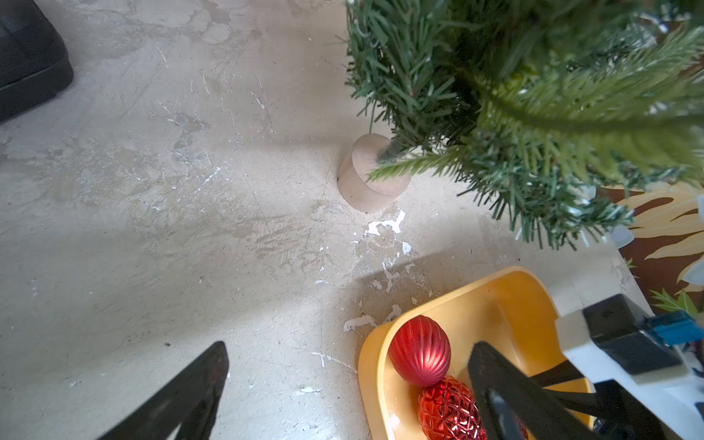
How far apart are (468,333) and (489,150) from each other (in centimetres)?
27.5

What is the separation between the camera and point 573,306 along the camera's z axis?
1.318 ft

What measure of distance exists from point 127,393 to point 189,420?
0.154 meters

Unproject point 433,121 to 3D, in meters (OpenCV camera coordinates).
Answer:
(0.042, -0.046, 0.126)

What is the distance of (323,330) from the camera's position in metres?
0.240

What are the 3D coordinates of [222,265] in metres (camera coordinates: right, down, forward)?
(-0.117, 0.041, 0.225)

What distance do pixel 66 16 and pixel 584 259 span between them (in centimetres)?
80.0

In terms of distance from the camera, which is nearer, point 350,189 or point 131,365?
point 131,365

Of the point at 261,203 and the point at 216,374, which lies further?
the point at 261,203

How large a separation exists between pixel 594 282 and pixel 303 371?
53.7 centimetres

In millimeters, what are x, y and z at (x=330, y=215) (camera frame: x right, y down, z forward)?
(-23, -2, 286)

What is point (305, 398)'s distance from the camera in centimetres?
21.5

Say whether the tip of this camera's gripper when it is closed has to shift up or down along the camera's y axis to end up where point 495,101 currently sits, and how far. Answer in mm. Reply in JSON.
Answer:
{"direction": "up", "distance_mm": 92}

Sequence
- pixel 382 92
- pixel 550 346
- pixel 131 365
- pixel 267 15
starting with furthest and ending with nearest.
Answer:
1. pixel 267 15
2. pixel 550 346
3. pixel 131 365
4. pixel 382 92

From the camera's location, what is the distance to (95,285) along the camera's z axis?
0.187 meters

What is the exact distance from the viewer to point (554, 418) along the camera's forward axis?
0.061 metres

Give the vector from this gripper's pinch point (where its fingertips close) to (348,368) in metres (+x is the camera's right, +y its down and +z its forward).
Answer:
(-0.002, 0.085, 0.142)

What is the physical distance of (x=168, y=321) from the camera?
0.197 m

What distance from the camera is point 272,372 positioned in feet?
0.695

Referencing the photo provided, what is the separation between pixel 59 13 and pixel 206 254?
0.275 metres

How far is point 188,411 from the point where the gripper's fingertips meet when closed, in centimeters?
5.3

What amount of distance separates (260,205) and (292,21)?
0.964 ft

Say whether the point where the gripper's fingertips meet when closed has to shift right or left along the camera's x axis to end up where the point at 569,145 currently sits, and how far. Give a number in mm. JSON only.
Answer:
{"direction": "right", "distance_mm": 63}

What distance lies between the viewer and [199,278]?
0.706ft

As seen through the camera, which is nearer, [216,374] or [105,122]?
[216,374]

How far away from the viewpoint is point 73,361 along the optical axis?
170 mm

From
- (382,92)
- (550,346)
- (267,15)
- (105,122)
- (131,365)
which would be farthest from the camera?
(267,15)
